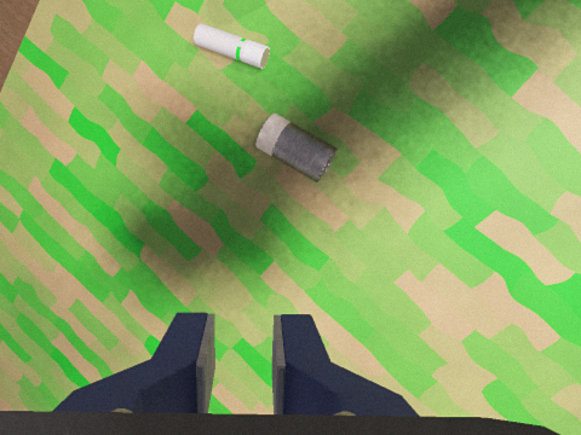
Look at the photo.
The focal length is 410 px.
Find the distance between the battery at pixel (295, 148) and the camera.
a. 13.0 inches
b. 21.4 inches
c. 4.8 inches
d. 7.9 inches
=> a
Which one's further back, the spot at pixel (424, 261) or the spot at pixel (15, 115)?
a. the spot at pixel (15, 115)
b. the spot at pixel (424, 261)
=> a
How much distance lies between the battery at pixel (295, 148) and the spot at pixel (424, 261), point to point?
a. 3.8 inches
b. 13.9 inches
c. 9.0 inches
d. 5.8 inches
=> d
